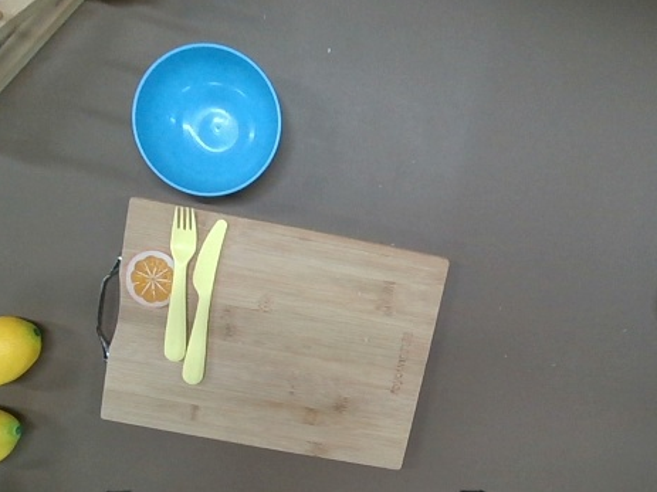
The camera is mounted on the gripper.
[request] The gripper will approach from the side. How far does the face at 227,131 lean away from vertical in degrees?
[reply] 88
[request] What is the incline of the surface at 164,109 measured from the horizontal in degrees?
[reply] 46
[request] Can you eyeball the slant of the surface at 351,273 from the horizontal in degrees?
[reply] 0
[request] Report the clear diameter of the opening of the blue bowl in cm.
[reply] 12.6
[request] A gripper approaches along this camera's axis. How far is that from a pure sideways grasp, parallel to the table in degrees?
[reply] 86
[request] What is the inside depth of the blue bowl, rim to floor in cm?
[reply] 3.9
